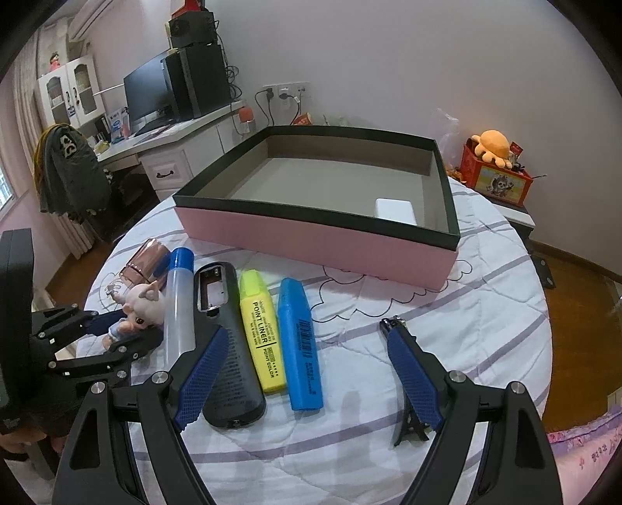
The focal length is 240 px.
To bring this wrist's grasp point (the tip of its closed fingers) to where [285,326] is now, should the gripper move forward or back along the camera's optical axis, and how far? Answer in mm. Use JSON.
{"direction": "forward", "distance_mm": 31}

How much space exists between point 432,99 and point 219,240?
3.577ft

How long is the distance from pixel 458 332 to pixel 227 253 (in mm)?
226

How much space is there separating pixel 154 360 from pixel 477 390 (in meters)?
0.213

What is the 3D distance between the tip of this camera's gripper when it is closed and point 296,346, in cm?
2.7

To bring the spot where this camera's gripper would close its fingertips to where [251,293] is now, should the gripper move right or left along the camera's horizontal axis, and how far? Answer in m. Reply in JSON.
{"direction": "left", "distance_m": 0.045}

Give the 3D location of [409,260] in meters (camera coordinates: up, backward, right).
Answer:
(0.004, -0.174, 0.080)

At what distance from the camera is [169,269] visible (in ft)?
0.622

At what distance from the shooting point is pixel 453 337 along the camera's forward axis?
0.151 meters

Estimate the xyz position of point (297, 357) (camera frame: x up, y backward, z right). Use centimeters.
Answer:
(-5.7, -14.4, -0.6)

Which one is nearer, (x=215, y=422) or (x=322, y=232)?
(x=215, y=422)

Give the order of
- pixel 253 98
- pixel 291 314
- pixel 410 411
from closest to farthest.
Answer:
pixel 410 411 → pixel 291 314 → pixel 253 98

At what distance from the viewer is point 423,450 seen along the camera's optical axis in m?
0.100

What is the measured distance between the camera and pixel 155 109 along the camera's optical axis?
0.981 metres

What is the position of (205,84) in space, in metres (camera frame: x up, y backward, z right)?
(0.822, -0.778, -0.455)

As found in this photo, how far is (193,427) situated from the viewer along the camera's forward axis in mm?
124

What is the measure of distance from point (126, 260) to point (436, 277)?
1.135ft

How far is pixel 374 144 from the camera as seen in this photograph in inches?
12.63

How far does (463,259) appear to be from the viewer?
0.655ft

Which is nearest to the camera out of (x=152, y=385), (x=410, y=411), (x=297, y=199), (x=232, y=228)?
(x=152, y=385)

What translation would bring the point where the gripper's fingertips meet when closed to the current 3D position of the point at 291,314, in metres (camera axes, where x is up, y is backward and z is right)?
(0.003, -0.037, -0.012)

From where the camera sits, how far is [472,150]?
791mm

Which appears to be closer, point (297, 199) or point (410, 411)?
point (410, 411)

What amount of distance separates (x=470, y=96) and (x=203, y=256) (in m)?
1.198

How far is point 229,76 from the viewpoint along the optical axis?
93.0cm

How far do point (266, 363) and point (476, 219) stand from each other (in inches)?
11.02
